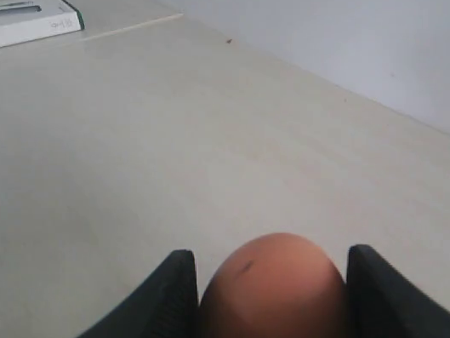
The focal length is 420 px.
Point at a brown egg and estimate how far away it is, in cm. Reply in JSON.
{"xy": [272, 325], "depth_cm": 9.3}
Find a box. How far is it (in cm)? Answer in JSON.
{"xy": [26, 19], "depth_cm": 51.7}
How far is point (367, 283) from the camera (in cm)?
9.8
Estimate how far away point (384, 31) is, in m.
0.369
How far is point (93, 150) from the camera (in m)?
0.344
